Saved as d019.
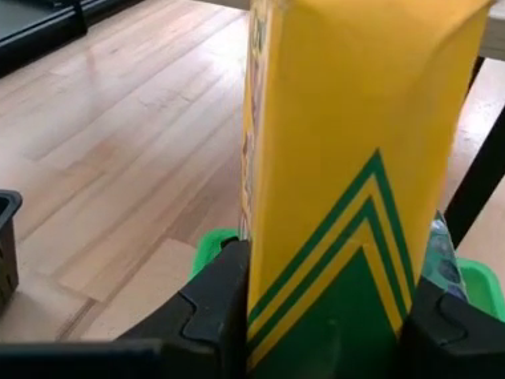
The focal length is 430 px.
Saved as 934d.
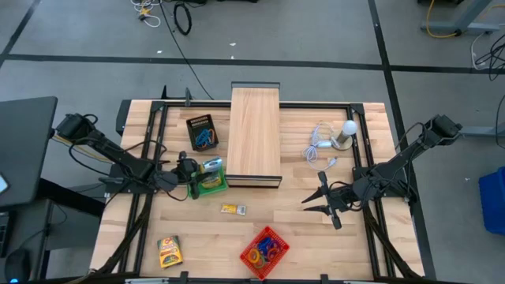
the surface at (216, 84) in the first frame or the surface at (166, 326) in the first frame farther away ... the surface at (216, 84) in the first frame
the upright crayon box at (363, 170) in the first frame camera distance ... 60 mm
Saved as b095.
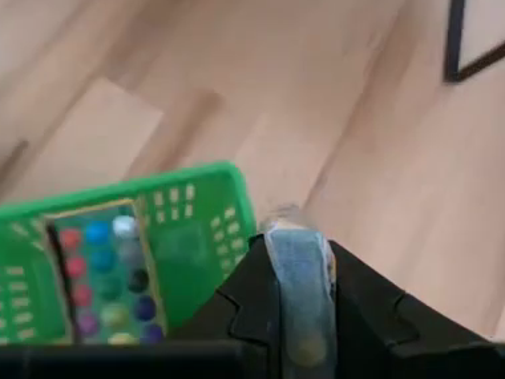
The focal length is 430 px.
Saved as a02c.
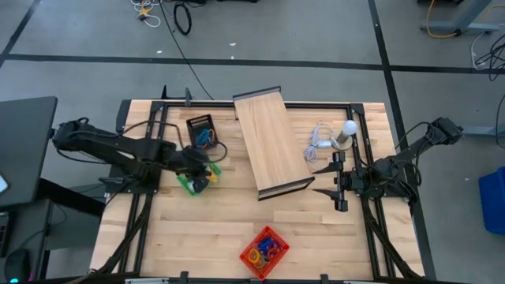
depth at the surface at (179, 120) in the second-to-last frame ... 247 mm
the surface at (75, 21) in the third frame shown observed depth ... 248 mm
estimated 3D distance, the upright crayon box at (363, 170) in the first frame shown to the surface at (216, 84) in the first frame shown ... 300 mm
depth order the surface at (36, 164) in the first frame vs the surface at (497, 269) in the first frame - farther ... the surface at (36, 164) in the first frame
